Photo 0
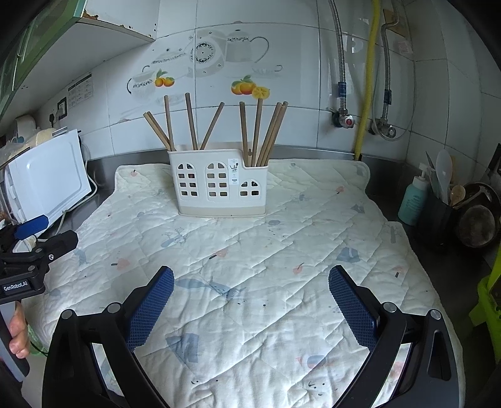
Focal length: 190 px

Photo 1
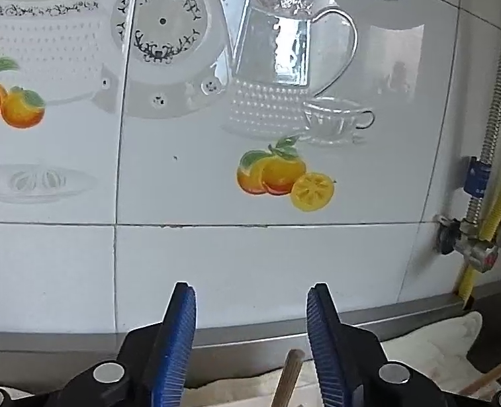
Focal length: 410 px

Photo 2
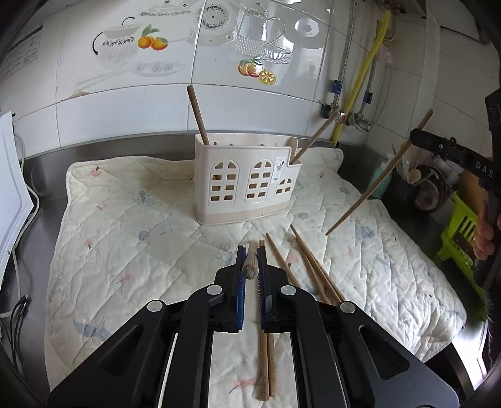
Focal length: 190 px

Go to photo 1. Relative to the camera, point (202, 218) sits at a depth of 34.9 centimetres.
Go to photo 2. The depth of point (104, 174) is 32.6 centimetres.
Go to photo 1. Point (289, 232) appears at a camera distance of 38.6 centimetres.
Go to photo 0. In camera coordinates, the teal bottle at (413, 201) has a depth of 35.0 centimetres.
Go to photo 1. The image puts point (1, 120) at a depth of 26.2 centimetres.
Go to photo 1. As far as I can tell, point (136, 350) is 9.0 centimetres from the camera.
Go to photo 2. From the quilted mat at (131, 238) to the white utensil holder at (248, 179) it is 21.5 centimetres.
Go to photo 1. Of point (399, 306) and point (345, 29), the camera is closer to point (345, 29).
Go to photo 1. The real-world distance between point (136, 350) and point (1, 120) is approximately 25.4 centimetres.
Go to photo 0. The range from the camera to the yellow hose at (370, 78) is 32.5 centimetres.
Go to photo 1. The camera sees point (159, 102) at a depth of 30.2 centimetres.
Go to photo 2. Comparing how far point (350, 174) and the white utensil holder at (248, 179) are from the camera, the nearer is the white utensil holder at (248, 179).
